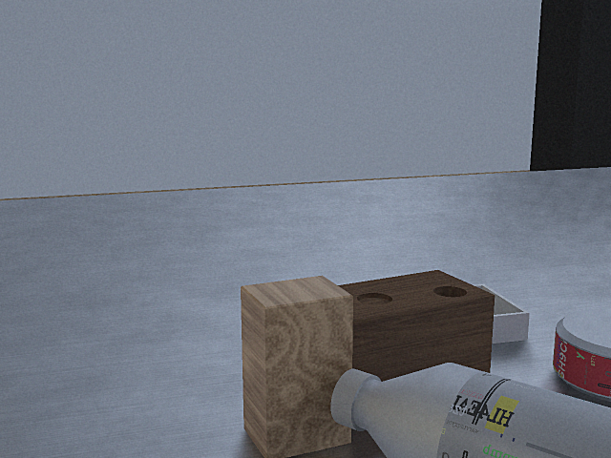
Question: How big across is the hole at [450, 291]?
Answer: Roughly 2.2 centimetres.

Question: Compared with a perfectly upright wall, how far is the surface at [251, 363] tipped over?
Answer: Roughly 0°.

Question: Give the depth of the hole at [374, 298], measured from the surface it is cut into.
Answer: Roughly 0.3 centimetres.

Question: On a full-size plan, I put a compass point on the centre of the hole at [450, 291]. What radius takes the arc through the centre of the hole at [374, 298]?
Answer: Roughly 5.2 centimetres.

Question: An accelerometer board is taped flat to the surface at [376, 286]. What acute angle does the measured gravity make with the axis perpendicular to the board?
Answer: Roughly 0°.

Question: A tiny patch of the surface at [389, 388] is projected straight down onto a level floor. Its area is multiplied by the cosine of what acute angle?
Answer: Roughly 40°.

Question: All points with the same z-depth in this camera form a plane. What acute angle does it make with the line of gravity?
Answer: Roughly 14°.

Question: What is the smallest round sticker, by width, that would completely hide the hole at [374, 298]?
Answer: Roughly 2.3 centimetres.

